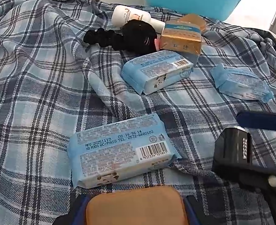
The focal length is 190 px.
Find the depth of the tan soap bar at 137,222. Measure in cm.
9.0 cm

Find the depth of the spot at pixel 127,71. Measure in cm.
20.6 cm

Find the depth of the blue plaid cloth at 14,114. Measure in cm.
15.4 cm

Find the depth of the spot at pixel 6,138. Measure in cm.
14.4 cm

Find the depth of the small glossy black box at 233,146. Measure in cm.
13.8 cm

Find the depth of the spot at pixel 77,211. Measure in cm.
8.6 cm

